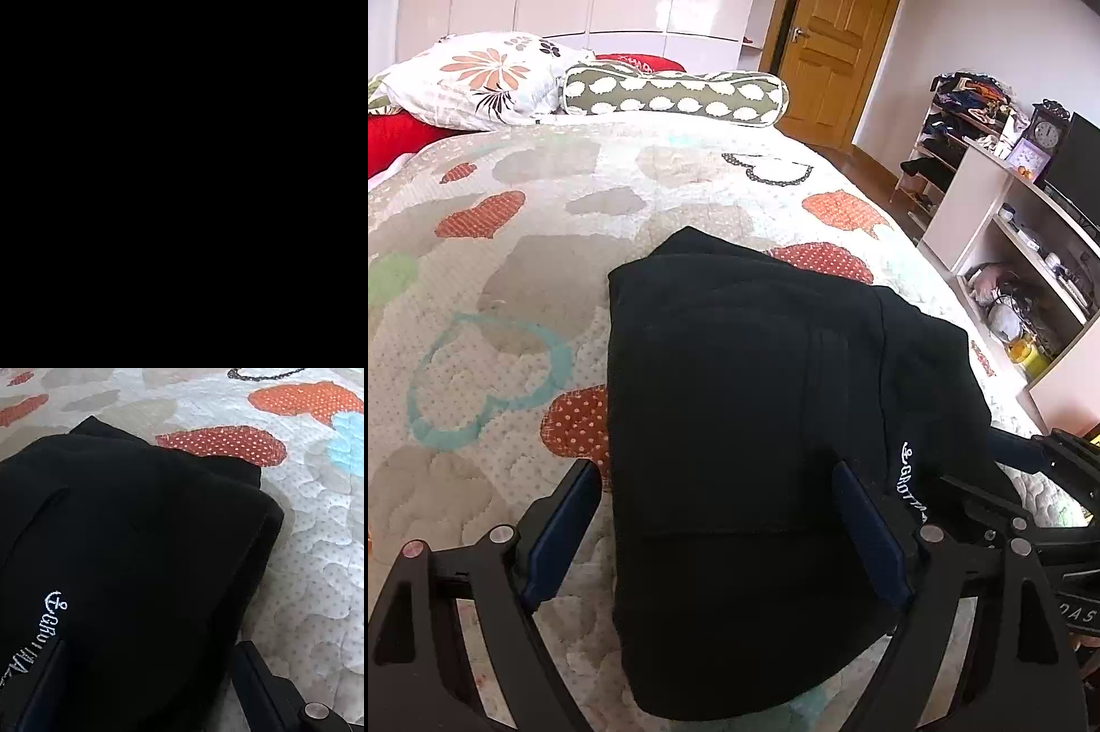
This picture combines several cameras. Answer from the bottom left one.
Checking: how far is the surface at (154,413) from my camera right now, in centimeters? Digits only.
27.5
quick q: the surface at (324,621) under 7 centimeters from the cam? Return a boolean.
False
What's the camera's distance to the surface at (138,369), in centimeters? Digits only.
39.2
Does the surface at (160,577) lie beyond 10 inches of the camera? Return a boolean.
False
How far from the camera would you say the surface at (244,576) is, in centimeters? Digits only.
13.2
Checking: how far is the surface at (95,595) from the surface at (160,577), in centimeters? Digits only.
2.5
